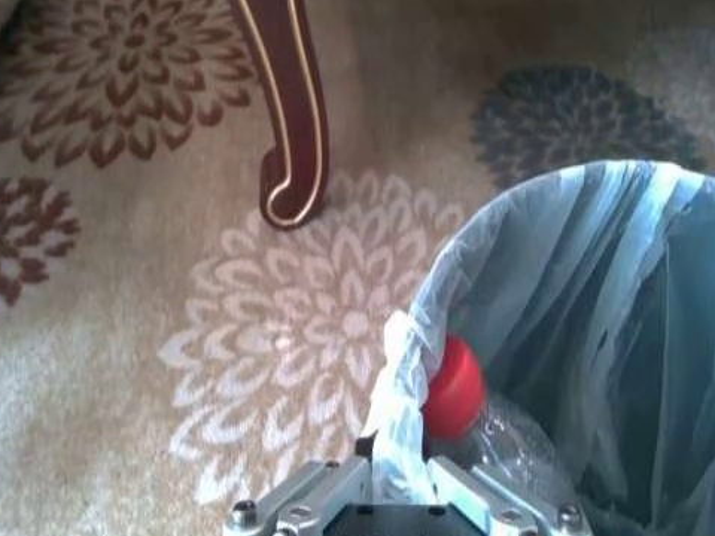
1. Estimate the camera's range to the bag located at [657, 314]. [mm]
253 mm
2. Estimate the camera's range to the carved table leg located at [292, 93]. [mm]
595 mm
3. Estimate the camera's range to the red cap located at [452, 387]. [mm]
214 mm
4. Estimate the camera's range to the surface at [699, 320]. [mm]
243 mm
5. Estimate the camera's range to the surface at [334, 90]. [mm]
865 mm
